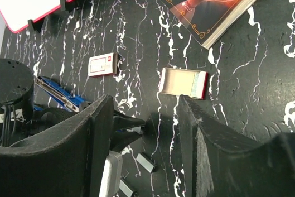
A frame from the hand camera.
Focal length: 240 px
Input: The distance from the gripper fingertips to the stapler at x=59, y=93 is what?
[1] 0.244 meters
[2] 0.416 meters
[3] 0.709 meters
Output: [2] 0.416 meters
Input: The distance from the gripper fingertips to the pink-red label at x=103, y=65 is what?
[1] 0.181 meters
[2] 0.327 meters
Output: [2] 0.327 meters
